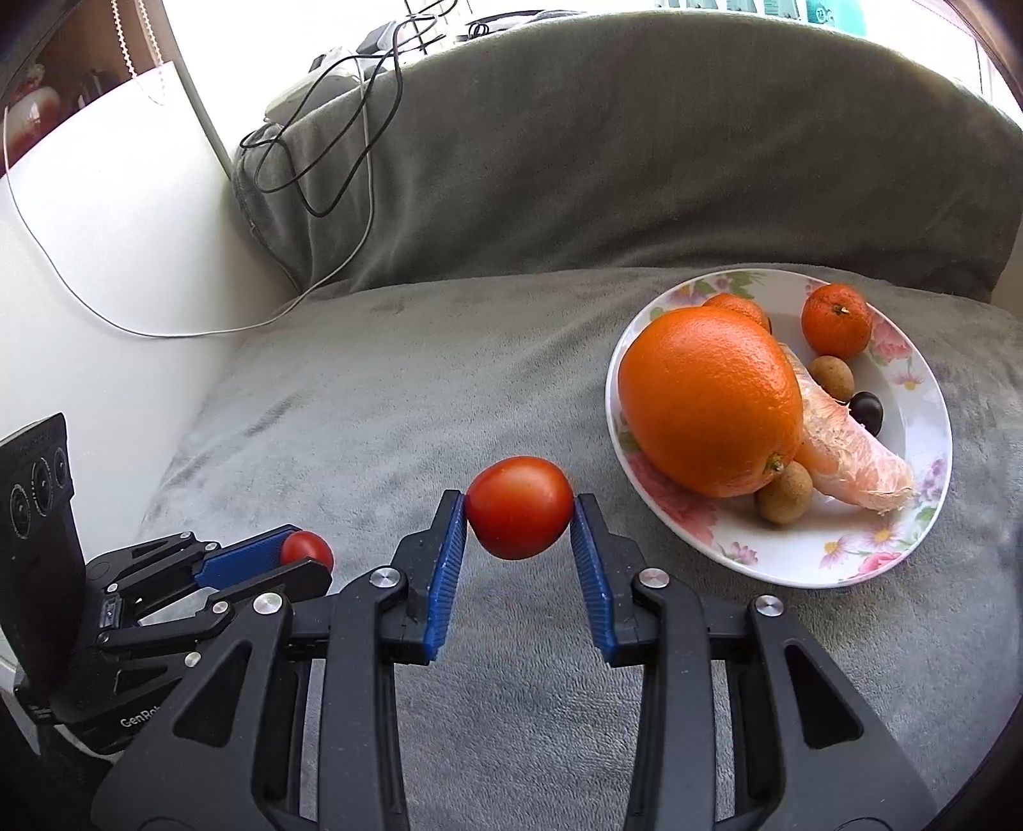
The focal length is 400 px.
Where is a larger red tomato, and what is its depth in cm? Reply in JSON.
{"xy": [519, 505], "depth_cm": 10.6}
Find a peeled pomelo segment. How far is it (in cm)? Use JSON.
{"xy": [850, 458], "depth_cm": 10.8}
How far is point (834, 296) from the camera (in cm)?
14.1
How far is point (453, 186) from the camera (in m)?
0.283
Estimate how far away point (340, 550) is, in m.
0.183
